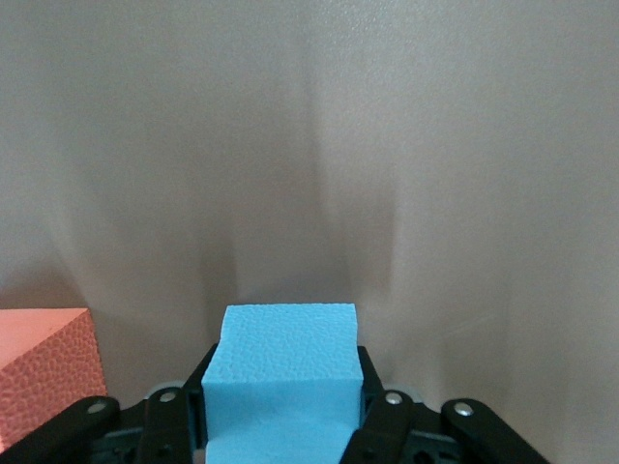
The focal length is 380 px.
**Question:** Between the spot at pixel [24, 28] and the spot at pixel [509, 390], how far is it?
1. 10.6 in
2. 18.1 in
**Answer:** 1.

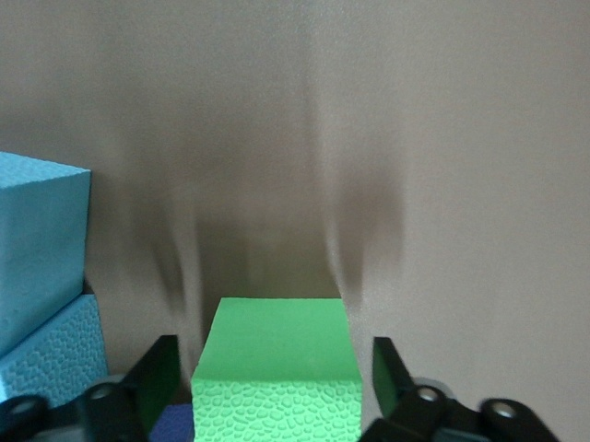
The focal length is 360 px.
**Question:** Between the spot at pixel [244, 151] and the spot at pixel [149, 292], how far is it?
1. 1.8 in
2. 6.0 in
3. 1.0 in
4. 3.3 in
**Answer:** 4.

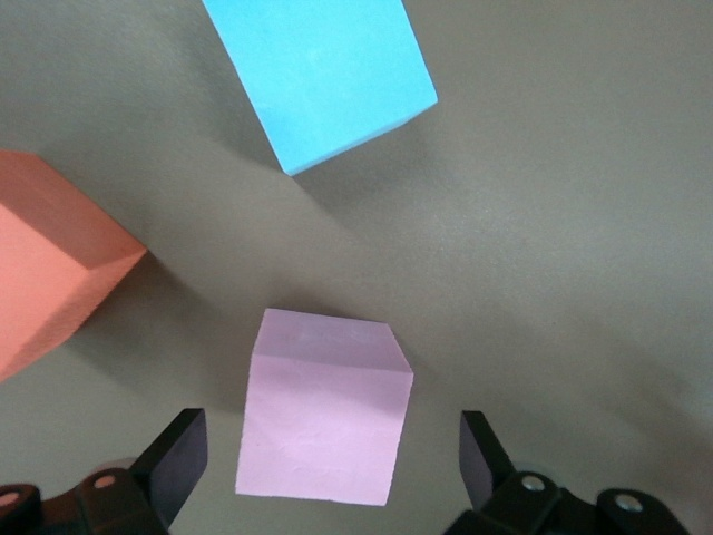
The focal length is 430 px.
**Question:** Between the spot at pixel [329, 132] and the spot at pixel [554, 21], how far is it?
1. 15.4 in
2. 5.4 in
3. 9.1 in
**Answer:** 2.

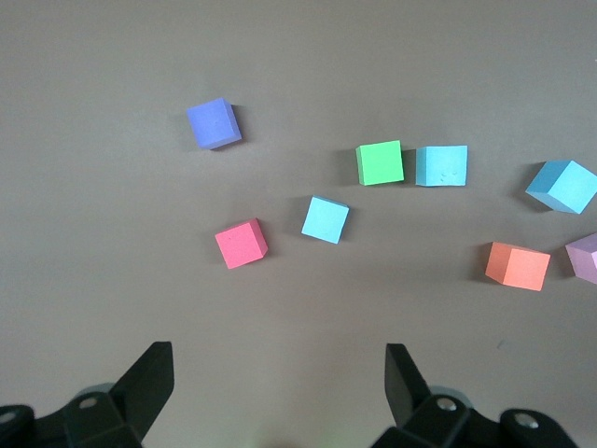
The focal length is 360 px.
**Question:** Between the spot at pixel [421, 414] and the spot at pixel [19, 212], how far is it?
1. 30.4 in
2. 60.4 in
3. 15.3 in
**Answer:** 1.

